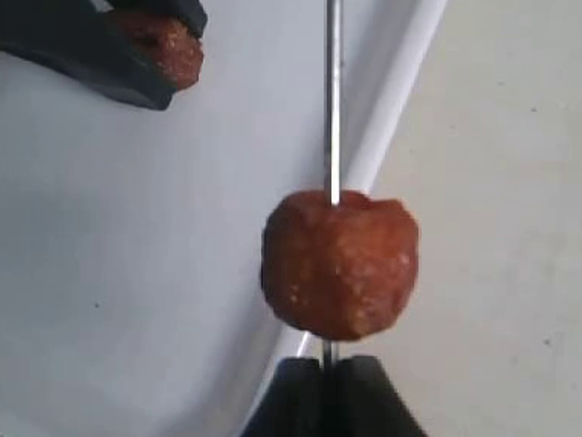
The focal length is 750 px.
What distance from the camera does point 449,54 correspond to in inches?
7.63

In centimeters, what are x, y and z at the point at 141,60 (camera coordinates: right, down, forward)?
(-3.7, -3.9, 18.7)

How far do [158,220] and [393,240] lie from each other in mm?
115

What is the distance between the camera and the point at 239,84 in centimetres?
20.6

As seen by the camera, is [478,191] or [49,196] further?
[49,196]

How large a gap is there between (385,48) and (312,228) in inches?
4.27

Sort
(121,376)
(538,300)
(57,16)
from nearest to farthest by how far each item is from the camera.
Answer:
(57,16) < (538,300) < (121,376)

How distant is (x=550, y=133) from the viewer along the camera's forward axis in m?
0.183

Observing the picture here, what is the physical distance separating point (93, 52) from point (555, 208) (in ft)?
0.371

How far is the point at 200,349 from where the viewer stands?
0.194 meters

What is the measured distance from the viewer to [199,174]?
20.4 cm

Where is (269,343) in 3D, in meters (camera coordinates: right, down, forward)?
(-0.005, 0.030, 0.185)

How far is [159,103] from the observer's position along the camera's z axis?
0.203m

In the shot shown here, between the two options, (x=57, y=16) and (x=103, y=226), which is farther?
(x=103, y=226)

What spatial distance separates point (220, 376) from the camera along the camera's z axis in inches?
7.50

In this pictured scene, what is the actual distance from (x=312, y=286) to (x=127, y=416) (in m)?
0.113

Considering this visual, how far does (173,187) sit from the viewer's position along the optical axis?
20.5cm

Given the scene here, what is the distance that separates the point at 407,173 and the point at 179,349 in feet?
0.241

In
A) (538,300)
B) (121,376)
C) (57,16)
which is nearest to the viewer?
(57,16)

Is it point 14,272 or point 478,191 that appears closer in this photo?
point 478,191

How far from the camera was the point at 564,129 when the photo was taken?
0.182 meters

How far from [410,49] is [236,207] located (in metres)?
0.061

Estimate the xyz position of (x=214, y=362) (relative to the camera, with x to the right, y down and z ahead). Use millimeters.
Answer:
(-19, 36, 192)
